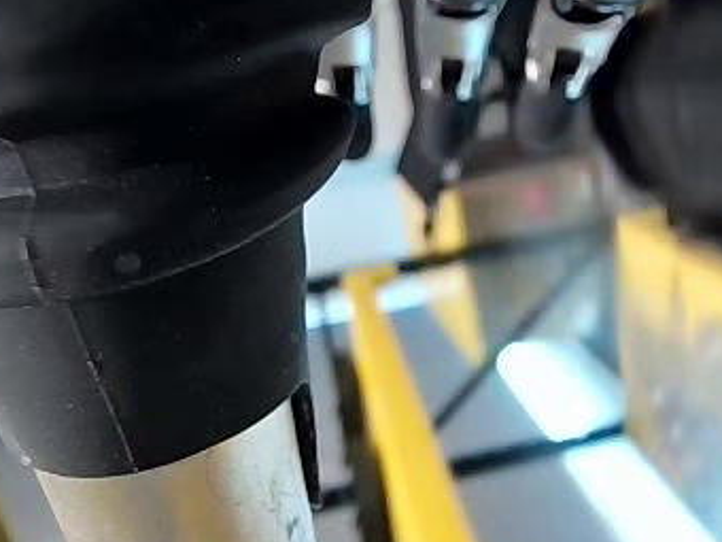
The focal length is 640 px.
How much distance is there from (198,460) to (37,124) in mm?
48

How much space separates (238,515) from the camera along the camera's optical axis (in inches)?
3.57

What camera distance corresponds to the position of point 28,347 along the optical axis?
6.9 centimetres

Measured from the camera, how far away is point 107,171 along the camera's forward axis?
0.061 metres

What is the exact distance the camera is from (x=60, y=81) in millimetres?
53

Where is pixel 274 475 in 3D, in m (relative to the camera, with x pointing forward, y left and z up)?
(0.092, 0.012, -0.029)

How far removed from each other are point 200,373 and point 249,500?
0.025m

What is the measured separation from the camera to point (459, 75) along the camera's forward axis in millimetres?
174

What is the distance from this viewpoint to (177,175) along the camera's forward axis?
0.206 feet

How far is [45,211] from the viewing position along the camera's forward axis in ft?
0.198

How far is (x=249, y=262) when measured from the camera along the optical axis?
0.075 meters

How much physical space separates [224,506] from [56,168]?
0.052m

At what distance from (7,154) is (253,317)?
33 millimetres

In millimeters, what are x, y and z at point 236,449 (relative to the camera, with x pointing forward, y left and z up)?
(87, 17, -24)

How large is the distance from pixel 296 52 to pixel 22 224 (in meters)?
0.033

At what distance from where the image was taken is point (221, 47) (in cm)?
5.8

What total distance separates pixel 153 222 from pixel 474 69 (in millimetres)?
134

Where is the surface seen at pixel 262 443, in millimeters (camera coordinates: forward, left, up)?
(89, 14, -24)
